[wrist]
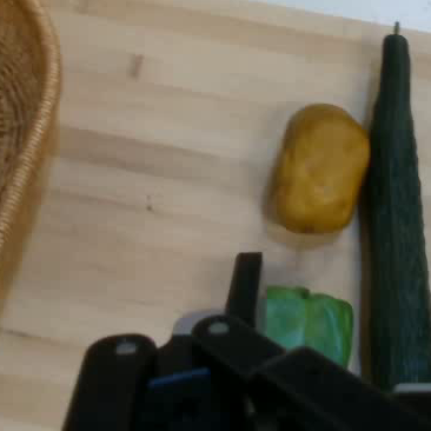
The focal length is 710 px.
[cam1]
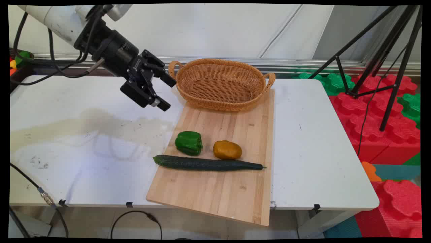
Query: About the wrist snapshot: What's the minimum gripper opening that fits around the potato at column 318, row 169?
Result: Roughly 0.056 m.
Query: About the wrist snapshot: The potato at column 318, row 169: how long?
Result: Roughly 0.088 m.
